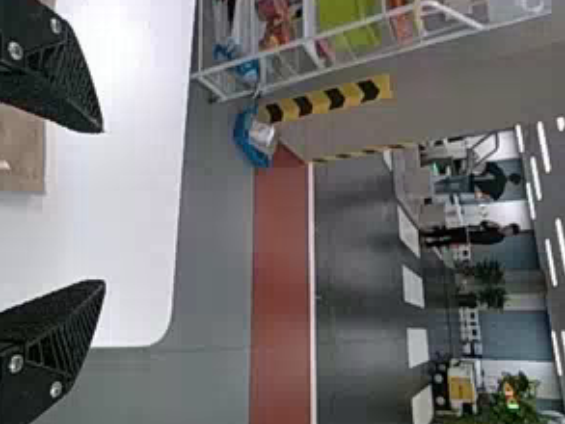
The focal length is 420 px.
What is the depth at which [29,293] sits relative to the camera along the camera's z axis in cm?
33.8

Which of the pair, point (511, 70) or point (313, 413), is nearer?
point (511, 70)

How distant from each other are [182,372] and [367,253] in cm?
333.0

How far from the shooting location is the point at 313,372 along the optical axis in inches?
115.48

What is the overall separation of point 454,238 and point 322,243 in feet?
19.519

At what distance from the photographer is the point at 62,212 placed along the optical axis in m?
0.375

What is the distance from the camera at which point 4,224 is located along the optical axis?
0.326 metres

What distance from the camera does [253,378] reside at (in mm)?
2199

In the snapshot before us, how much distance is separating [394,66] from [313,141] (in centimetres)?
82.4

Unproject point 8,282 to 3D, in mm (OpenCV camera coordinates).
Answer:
(-220, 57, 322)

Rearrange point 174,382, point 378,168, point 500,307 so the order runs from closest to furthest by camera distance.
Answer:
point 174,382
point 378,168
point 500,307

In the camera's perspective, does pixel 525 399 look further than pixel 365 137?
Yes

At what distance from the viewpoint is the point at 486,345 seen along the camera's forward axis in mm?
12205

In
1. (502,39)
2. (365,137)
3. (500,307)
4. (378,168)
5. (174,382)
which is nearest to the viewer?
(174,382)

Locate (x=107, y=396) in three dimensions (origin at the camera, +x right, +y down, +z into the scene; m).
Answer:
(-0.574, 0.602, 1.337)

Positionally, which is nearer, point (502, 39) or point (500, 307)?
point (502, 39)

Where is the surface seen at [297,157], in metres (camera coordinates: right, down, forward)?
(0.109, -0.408, 3.112)

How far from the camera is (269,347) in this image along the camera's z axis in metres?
2.401

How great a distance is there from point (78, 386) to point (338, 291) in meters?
2.640

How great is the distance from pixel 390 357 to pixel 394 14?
453.3cm

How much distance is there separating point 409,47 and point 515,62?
629 mm

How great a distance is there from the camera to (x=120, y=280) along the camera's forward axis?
1.401 ft

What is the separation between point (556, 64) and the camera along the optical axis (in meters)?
2.040
